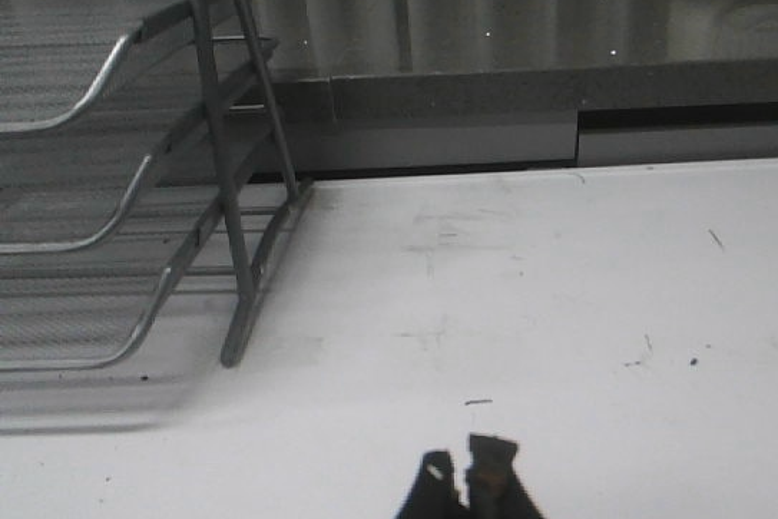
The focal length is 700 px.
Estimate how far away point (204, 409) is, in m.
0.395
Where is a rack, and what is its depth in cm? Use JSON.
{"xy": [106, 224], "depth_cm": 34.9}
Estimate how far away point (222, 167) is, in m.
0.435
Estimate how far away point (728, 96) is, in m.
0.631
